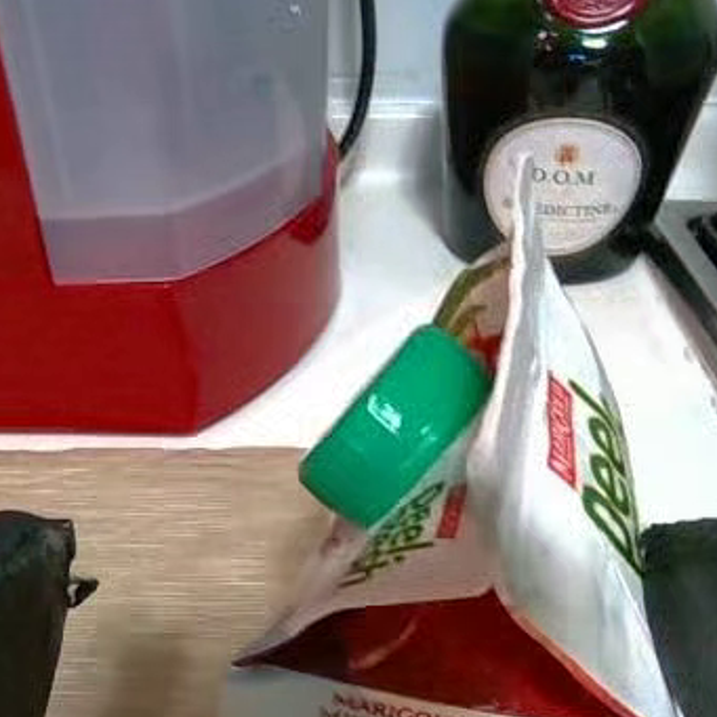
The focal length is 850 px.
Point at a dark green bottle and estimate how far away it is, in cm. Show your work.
Location: (577, 66)
Endpoints: (446, 124), (690, 124)
Size in the image = 690 - 446 = 244 px
Real size ≈ 8.8 cm
Distance from the camera = focal length × real size / size in the image = 850 × 8.8 / 244 = 30.7 cm
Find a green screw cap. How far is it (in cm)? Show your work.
Location: (432, 387)
Endpoints: (329, 508), (466, 349)
Size in the image = √((466 - 329)² + (508 - 349)²) = 210 px
Real size ≈ 2.9 cm
Distance from the camera = focal length × real size / size in the image = 850 × 2.9 / 210 = 11.7 cm
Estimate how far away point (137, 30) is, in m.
0.203
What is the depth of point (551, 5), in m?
0.281
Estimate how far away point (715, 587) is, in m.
0.086
